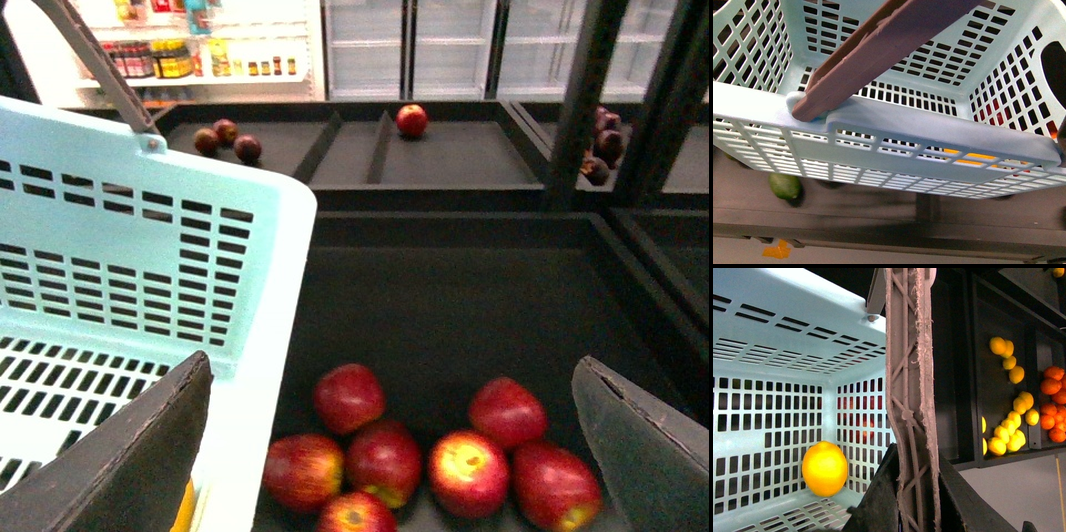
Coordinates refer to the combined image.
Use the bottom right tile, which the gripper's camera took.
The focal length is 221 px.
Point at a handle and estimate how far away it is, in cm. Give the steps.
Location: (908, 378)
Endpoints: (886, 400), (933, 399)
Apparent size = √((933 - 886)² + (400 - 399)²) = 47 px
Actual size ≈ 1.6 cm
Distance = focal length × actual size / apparent size = 221 × 1.6 / 47 = 7.5 cm
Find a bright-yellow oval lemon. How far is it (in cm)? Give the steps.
Location: (825, 468)
Endpoints: (811, 447), (839, 491)
Apparent size = √((839 - 811)² + (491 - 447)²) = 52 px
Actual size ≈ 7.8 cm
Distance = focal length × actual size / apparent size = 221 × 7.8 / 52 = 33.1 cm
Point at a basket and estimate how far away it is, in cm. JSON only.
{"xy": [768, 404], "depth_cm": 31.4}
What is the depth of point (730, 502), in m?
0.28
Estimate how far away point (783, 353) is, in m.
0.25
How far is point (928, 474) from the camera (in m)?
0.07
